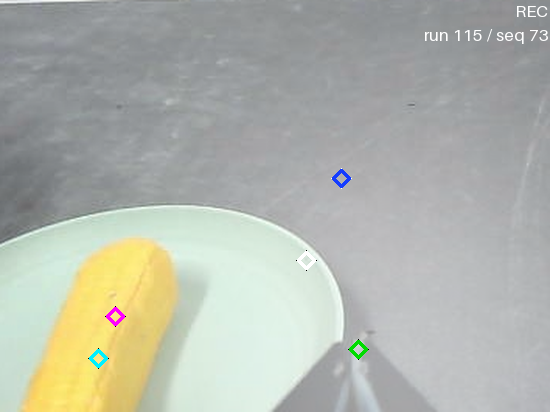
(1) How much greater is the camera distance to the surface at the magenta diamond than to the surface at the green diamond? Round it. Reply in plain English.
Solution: It's 16cm deeper.
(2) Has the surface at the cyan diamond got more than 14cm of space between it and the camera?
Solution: yes
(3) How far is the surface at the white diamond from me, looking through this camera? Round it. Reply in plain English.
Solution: Roughly 32cm from the viewpoint.
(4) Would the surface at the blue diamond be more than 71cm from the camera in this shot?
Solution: no
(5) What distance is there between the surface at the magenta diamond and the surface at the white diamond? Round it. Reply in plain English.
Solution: About 9cm apart.
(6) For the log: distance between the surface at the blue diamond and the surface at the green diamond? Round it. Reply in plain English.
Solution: The distance is about 31cm.
